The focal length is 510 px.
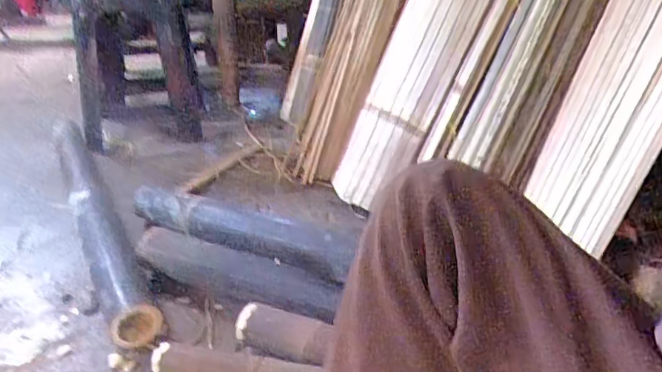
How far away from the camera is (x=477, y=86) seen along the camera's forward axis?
1.053 m

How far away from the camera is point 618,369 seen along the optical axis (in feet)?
1.551

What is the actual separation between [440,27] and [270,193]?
2.213 ft

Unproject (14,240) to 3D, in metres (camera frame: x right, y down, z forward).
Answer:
(-0.667, 0.115, 1.084)

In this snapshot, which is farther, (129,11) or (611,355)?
(129,11)

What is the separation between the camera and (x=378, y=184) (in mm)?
1162

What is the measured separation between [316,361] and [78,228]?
59.3 cm

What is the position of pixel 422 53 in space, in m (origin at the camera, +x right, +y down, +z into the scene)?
(0.182, -0.263, 1.026)

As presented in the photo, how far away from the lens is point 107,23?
5.005 ft

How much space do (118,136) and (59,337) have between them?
808mm

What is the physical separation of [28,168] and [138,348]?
79.4 cm

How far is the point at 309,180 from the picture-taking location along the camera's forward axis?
4.336 feet

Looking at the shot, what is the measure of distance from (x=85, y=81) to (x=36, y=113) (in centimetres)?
26.4

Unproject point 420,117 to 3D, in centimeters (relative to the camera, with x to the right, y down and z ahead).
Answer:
(19.1, -14.7, 110.2)

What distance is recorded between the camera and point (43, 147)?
4.711 ft

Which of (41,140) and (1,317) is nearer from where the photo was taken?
(1,317)

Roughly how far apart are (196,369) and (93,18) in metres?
1.225

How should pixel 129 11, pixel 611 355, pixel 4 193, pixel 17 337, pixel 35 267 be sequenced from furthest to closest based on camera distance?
pixel 129 11 > pixel 4 193 > pixel 35 267 > pixel 17 337 > pixel 611 355

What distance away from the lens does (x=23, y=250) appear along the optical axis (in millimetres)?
1048

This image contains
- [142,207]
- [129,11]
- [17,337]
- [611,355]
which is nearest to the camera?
[611,355]

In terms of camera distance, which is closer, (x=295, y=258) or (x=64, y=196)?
(x=295, y=258)

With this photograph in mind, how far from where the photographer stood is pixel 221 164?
59.92 inches

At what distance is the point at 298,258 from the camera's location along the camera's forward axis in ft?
2.857
